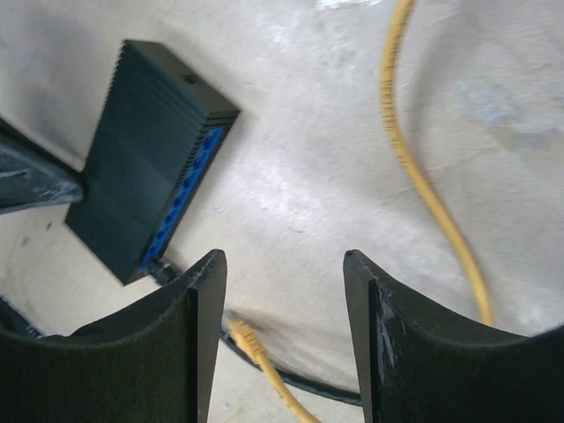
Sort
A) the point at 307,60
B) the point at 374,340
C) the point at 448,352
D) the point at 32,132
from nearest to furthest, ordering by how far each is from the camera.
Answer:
1. the point at 448,352
2. the point at 374,340
3. the point at 307,60
4. the point at 32,132

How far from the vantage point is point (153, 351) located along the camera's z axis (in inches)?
2.70

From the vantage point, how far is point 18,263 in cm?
36.5

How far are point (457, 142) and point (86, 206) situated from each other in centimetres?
22.3

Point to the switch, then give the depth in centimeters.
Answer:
[142,189], 22.5 centimeters

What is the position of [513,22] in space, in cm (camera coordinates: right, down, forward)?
(9.0, -7.3, 14.6)

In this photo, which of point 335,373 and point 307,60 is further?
point 335,373

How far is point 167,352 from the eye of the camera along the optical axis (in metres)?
0.076

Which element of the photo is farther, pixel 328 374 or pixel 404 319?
pixel 328 374

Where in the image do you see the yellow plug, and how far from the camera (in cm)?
(246, 335), 23.6 cm

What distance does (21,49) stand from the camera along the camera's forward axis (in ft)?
0.920

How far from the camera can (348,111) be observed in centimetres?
18.4

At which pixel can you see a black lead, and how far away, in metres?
[164,269], 0.252 metres

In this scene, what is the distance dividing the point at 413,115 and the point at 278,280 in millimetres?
119

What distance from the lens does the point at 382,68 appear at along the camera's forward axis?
0.165 meters

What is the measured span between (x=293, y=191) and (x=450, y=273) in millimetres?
89

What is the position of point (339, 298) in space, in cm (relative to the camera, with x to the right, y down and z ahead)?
(3.2, 4.9, 21.3)

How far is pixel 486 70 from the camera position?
154mm

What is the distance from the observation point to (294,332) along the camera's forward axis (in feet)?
0.767
